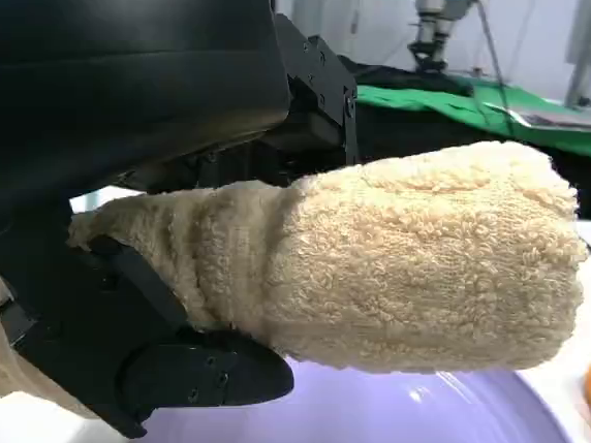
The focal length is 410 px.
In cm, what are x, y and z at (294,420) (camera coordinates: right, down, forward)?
(0.0, 10.2, 20.6)

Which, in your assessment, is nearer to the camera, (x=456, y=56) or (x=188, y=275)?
(x=188, y=275)

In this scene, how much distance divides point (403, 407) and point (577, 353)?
0.152 m

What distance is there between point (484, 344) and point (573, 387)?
0.226 metres

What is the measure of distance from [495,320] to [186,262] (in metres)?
0.070

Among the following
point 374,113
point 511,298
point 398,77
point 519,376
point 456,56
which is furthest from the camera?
point 456,56

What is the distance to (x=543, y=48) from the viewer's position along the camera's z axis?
5.476ft

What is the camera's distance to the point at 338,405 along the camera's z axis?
0.716 ft

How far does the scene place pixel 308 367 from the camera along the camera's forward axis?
0.792ft

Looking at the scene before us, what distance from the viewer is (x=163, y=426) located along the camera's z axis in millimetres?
189

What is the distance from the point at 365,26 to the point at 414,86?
104.7 centimetres

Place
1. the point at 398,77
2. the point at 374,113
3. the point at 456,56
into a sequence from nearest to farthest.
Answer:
the point at 374,113 < the point at 398,77 < the point at 456,56

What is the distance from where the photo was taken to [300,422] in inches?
8.08

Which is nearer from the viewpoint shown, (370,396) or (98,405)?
(98,405)

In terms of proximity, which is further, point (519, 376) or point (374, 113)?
point (374, 113)

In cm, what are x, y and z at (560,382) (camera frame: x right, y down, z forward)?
(16.8, 10.3, 25.4)

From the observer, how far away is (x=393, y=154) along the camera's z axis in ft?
2.473

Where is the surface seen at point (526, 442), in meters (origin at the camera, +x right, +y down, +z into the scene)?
(0.113, 0.109, 0.196)

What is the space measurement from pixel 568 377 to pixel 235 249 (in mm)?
269

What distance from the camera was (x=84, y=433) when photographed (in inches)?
7.58

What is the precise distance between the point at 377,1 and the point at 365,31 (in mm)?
132

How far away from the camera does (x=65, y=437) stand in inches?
7.46

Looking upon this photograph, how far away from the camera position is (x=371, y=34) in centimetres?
186.5
